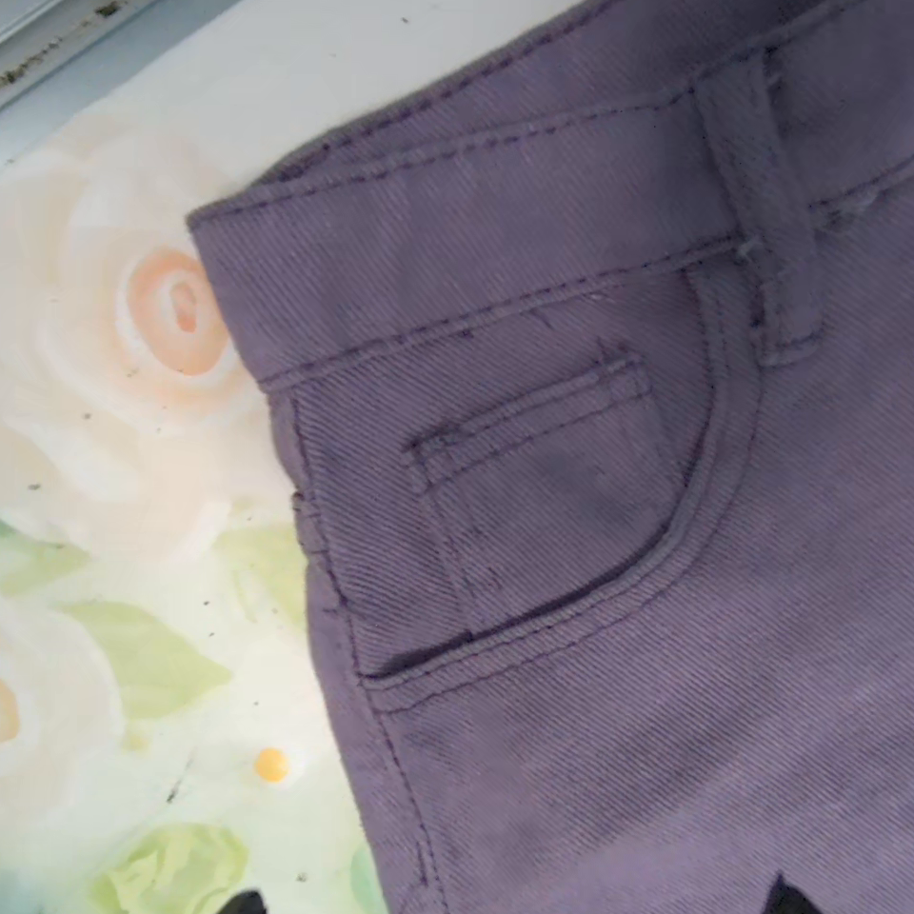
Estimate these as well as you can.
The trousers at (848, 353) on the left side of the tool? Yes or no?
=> no
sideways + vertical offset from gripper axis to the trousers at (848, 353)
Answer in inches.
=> 3.1 in right and 2.1 in up
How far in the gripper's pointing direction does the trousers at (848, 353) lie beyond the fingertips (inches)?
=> 3.6 in
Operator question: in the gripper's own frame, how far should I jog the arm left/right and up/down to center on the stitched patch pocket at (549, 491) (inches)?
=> 0.3 in right and 1.0 in up
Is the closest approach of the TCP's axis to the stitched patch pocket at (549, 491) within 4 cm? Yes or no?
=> yes
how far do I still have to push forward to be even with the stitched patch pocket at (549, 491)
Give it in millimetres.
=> 76 mm
